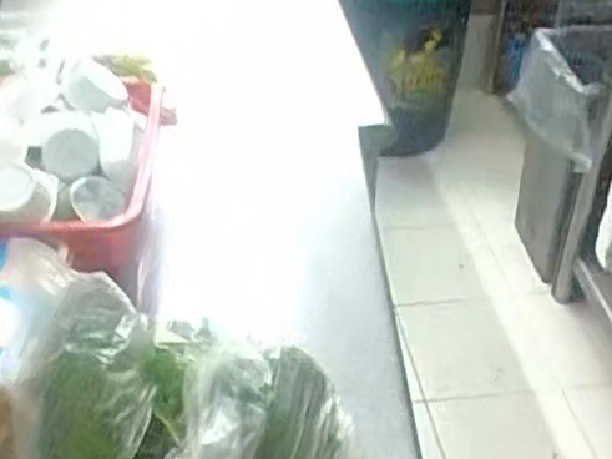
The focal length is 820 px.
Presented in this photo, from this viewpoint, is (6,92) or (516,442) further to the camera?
(516,442)

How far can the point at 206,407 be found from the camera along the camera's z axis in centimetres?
57.0

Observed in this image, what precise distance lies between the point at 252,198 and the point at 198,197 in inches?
5.35

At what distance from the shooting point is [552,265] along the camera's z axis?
1.902 m

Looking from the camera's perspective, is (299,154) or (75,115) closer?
(75,115)

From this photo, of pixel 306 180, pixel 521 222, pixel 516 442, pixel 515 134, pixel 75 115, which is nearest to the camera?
pixel 75 115

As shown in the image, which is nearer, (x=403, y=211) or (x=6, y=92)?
(x=6, y=92)

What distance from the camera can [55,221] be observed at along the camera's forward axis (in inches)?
29.89

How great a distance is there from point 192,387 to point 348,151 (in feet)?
1.663

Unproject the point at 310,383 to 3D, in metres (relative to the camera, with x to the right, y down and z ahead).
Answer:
(0.004, 0.114, 0.610)

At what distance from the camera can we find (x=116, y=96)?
0.910 m

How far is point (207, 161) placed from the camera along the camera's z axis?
141.7cm

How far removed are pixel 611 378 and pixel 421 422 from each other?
0.422m

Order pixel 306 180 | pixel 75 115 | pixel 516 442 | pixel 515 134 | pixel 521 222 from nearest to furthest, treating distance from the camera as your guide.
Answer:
pixel 75 115 → pixel 306 180 → pixel 516 442 → pixel 521 222 → pixel 515 134

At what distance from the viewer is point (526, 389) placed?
1608 millimetres

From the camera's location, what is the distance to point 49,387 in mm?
562

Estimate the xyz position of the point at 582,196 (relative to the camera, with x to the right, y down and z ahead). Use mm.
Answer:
(574, -69, 1730)

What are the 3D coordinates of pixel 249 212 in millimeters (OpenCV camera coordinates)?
(-95, -28, 1383)

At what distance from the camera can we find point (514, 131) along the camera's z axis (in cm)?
214.0

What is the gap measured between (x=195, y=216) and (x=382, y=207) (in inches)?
27.92

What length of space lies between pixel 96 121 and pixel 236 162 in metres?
0.487

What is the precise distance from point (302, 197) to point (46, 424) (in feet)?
2.352

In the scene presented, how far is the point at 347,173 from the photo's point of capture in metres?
1.030
